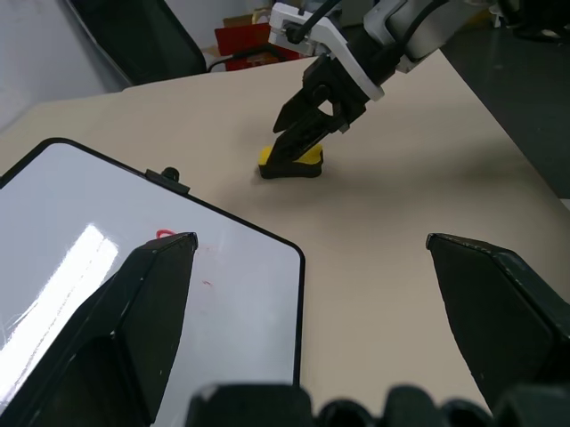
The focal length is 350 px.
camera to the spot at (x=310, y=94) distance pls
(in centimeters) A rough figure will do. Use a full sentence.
From the viewpoint of this photo, the spot at (x=310, y=94) is 32cm away.
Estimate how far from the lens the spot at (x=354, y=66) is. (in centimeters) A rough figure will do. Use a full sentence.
Along the camera's viewing axis, the spot at (x=354, y=66) is 30cm out.
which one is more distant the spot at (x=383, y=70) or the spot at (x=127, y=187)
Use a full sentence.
As for the spot at (x=383, y=70) and the spot at (x=127, y=187), the farther away is the spot at (x=383, y=70).
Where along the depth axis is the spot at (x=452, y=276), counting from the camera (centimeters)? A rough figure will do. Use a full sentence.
The image puts the spot at (x=452, y=276) at a depth of 9cm.
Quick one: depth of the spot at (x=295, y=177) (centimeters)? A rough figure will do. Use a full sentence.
From the lens, the spot at (x=295, y=177) is about 39cm away.
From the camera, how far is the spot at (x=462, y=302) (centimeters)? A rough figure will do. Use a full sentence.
The spot at (x=462, y=302) has a depth from the camera of 8cm.
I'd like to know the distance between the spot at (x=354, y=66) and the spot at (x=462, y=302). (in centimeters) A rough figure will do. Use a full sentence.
Taking depth into account, the spot at (x=354, y=66) and the spot at (x=462, y=302) are 26cm apart.
